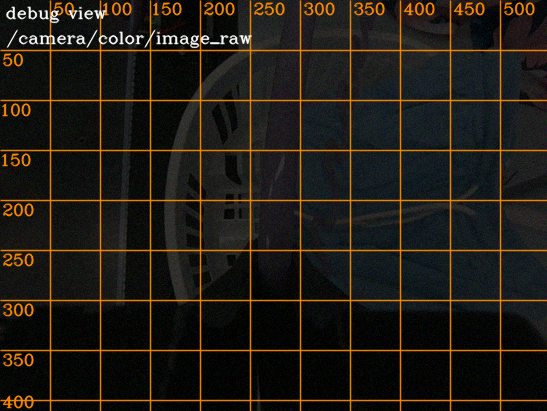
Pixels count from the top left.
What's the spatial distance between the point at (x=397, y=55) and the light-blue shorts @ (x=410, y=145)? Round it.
A string stretched from the point at (x=397, y=55) to the light-blue shorts @ (x=410, y=145) would measure 0.11m.

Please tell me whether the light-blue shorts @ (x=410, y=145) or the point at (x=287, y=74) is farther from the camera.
Depth comparison of the light-blue shorts @ (x=410, y=145) and the point at (x=287, y=74): the farther is the light-blue shorts @ (x=410, y=145).

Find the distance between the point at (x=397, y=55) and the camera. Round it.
The point at (x=397, y=55) is at a depth of 0.39m.

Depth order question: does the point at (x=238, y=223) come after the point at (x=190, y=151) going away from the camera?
yep

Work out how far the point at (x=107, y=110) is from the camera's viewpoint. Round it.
The camera is separated from the point at (x=107, y=110) by 0.49m.

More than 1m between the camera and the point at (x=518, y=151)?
nope

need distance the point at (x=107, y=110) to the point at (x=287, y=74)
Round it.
The Euclidean distance from the point at (x=107, y=110) to the point at (x=287, y=74) measures 0.47m.

